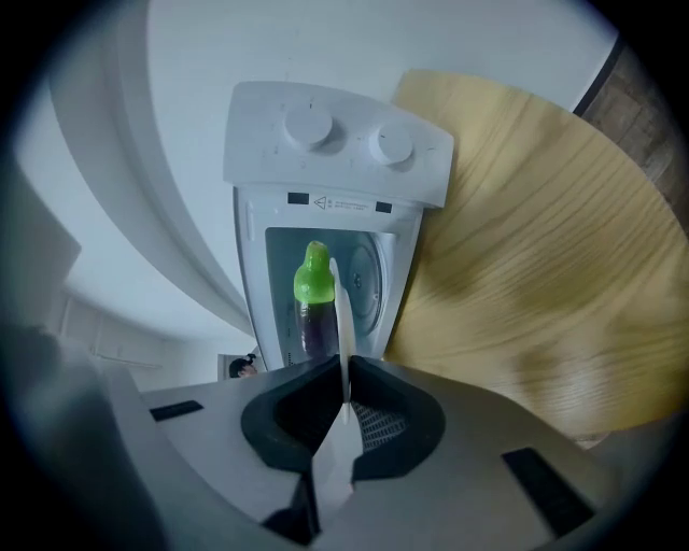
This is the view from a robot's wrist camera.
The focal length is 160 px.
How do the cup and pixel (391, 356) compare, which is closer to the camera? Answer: Cup not visible.
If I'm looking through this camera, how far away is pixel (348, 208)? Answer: 183 mm.
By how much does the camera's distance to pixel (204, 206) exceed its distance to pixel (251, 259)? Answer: 237 mm.
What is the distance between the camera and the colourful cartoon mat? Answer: Not visible.
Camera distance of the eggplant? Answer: 111 mm.
